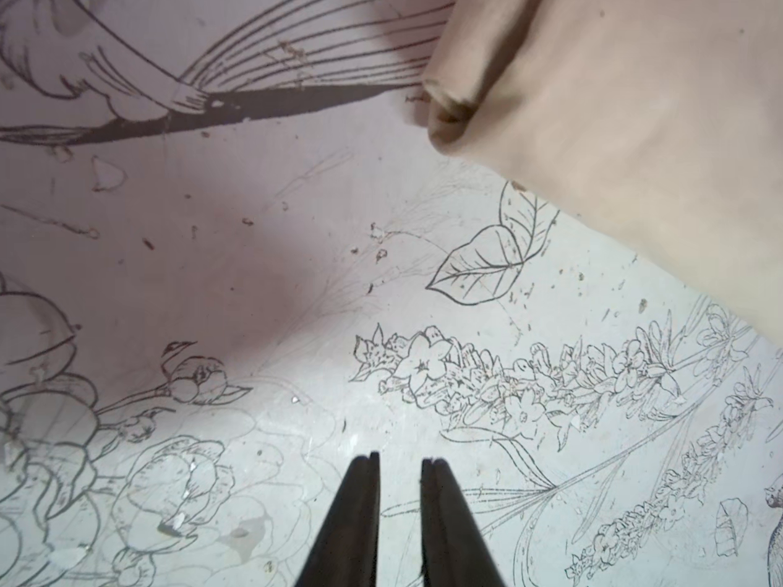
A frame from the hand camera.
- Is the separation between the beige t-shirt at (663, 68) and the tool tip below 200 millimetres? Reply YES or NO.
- YES
